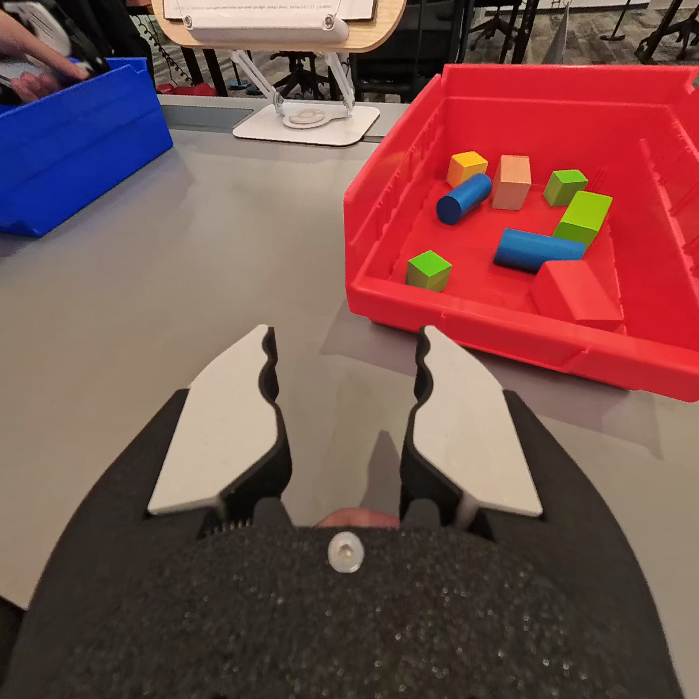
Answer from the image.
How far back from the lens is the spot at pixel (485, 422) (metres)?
0.079 m
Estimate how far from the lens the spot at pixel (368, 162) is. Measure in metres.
0.182 m
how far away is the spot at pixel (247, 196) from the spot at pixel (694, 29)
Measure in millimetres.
5078 mm
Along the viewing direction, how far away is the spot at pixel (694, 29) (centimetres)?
280.0 cm
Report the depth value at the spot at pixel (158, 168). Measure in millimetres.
440 mm
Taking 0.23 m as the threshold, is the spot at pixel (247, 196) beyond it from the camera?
Yep
